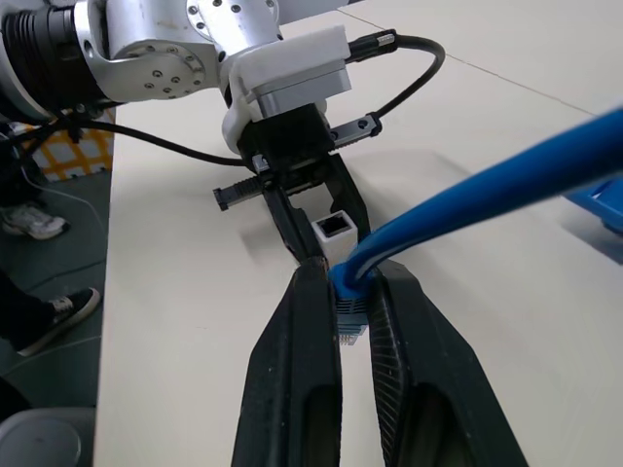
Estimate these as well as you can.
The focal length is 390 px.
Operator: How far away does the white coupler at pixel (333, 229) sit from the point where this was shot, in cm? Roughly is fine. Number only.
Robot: 21
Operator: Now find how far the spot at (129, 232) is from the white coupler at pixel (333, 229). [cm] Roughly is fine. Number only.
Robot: 17
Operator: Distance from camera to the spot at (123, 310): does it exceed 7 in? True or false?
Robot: true
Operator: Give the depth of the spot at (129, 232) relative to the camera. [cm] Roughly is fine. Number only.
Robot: 29
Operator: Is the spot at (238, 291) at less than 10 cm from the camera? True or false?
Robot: false
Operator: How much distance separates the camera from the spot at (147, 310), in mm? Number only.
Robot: 234
